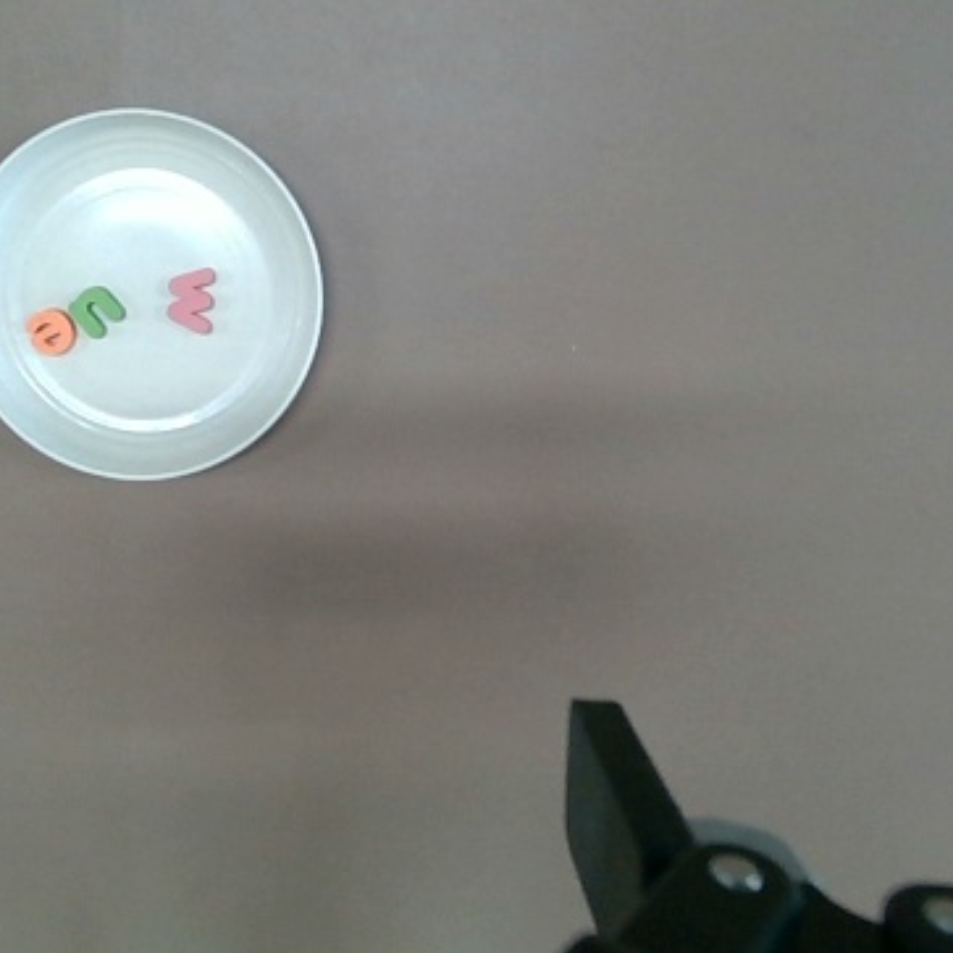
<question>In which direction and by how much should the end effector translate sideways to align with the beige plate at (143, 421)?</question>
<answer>9.9 cm to the left</answer>
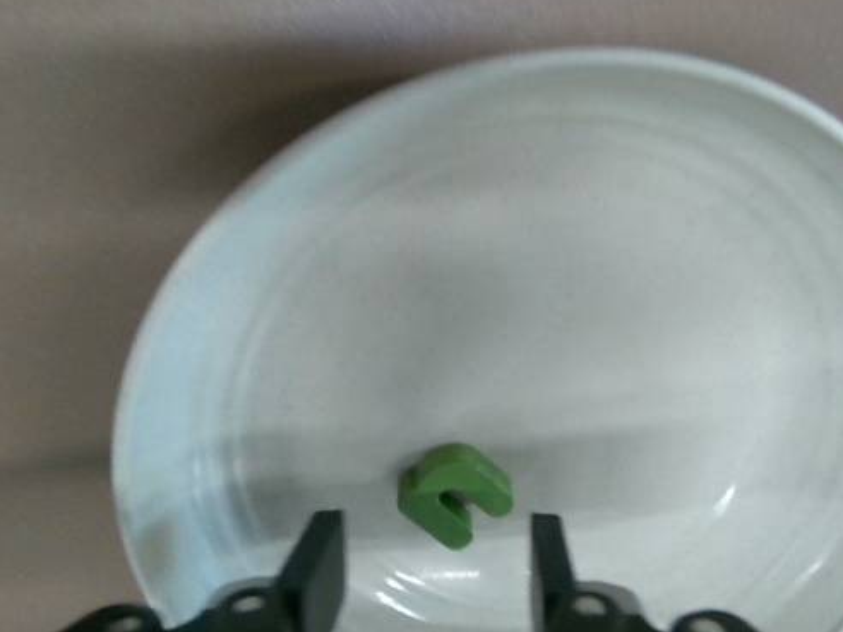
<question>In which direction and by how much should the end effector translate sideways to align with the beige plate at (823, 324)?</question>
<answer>9.7 cm to the right</answer>
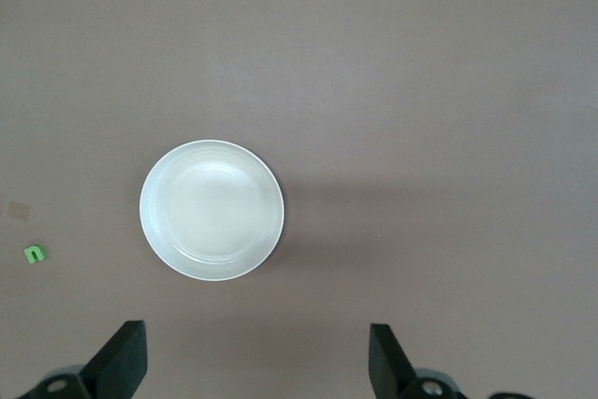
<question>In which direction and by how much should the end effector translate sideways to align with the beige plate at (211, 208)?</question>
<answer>9.2 cm to the left</answer>
